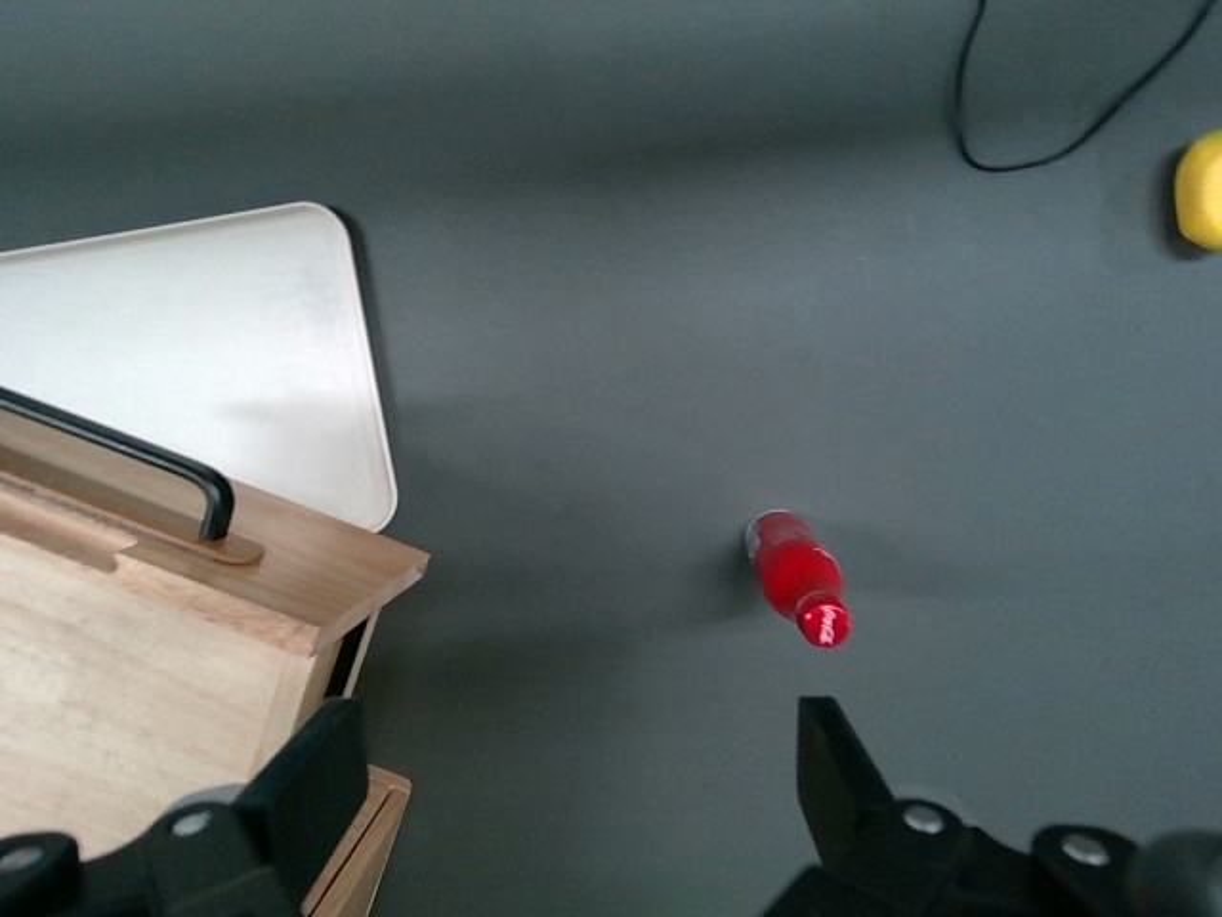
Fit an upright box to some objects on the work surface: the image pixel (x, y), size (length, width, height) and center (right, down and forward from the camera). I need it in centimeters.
1. red bottle: [800, 579], [4.3, 4.1, 19.1], [12.0, 6.8, 50.3] cm

